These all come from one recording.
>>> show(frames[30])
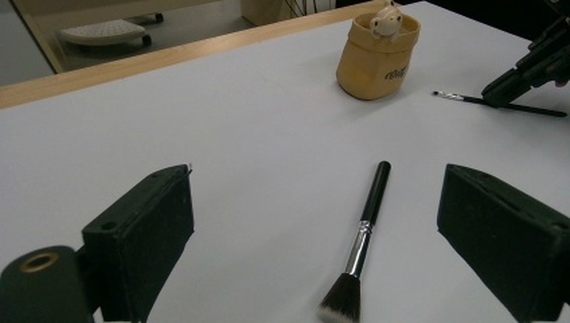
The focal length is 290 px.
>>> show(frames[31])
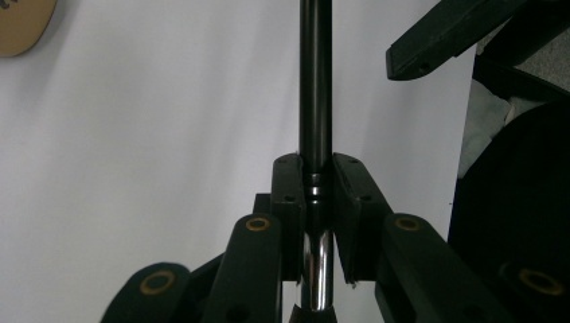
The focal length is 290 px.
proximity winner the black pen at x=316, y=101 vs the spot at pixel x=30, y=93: The black pen at x=316, y=101
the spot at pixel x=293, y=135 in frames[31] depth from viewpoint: 0.195 metres
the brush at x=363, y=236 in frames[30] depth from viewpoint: 0.213 metres
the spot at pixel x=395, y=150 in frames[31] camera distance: 0.198 metres
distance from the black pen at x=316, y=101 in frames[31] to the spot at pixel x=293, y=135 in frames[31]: 0.107 metres
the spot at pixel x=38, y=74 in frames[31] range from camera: 0.190 metres
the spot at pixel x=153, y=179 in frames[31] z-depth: 0.185 metres
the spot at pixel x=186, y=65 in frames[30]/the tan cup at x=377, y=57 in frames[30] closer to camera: The tan cup at x=377, y=57 in frames[30]
